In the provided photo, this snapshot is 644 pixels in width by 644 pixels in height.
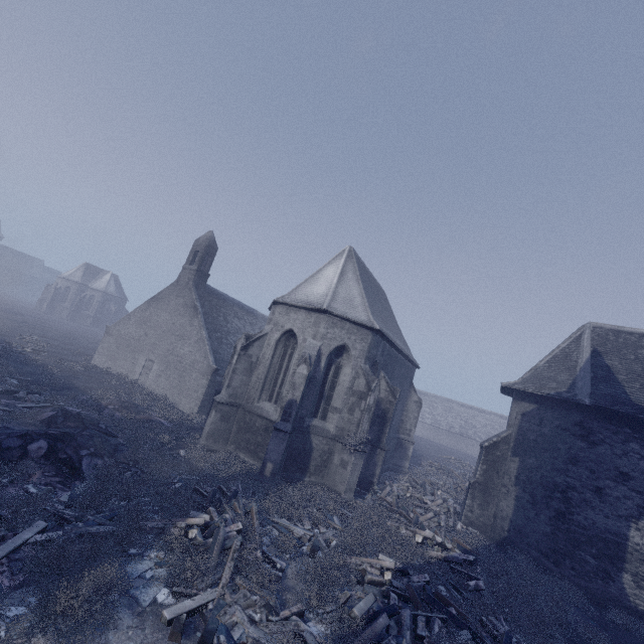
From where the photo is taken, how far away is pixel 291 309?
15.4m

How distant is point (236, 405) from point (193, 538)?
763 centimetres

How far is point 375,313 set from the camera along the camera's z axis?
679 inches

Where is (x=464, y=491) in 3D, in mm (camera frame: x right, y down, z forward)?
(9901, 11790, 22391)

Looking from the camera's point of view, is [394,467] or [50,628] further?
[394,467]

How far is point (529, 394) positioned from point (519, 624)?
394 inches

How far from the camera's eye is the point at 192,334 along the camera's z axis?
22.6 meters

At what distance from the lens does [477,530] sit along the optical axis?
14.5m

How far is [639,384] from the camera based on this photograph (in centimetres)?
1345

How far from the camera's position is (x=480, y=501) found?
15.6 metres

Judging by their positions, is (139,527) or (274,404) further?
(274,404)

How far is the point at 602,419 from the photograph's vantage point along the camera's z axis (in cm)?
1312

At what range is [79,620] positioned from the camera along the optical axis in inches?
190

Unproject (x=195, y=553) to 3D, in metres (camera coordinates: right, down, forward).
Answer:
(-2.78, 5.10, 7.08)

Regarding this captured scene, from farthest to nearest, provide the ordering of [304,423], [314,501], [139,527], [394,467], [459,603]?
1. [394,467]
2. [304,423]
3. [314,501]
4. [459,603]
5. [139,527]

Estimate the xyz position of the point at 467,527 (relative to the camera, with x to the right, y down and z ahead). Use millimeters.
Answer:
(6936, 9816, 15359)

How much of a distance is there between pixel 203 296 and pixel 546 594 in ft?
81.7

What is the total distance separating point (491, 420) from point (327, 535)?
6400 centimetres

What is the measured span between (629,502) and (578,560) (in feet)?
9.60

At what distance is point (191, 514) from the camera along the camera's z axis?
8.16 m

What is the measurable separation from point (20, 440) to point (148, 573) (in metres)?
5.66

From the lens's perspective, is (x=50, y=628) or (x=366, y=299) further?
(x=366, y=299)

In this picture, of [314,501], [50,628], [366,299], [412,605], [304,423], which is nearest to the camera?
[50,628]
